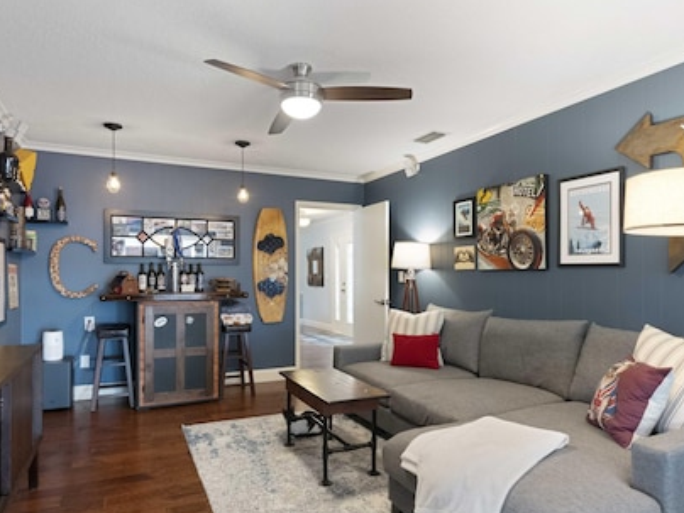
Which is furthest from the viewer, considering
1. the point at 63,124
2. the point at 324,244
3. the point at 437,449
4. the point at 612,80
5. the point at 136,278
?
the point at 324,244

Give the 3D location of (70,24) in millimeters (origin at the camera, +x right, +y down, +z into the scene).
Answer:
(-1407, -1191, 2477)

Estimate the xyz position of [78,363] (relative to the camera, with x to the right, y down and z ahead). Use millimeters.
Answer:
(-2657, 1090, 4591)

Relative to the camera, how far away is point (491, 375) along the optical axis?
3.37m

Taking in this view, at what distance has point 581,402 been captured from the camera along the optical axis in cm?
268

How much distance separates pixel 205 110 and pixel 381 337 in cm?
312

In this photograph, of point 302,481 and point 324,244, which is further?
point 324,244

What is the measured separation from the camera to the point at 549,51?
2.74 metres

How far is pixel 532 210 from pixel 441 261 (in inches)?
47.5

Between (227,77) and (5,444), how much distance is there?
7.76ft

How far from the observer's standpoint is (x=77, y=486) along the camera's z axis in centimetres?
263

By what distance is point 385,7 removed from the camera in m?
2.30

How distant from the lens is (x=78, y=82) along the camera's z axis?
3177 millimetres

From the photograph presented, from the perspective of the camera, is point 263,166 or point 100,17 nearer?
point 100,17

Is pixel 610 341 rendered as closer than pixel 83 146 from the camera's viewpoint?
Yes

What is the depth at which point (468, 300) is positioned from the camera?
14.1 feet

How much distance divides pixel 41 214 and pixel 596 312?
4861 mm

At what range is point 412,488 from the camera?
1997 millimetres

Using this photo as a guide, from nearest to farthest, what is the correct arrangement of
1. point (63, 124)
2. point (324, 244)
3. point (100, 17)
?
point (100, 17) → point (63, 124) → point (324, 244)

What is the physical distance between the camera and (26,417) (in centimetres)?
235

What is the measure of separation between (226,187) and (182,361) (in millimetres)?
2070

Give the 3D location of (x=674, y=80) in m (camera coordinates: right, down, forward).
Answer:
(1.94, -1.02, 2.75)

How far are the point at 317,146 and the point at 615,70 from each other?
2.58 m
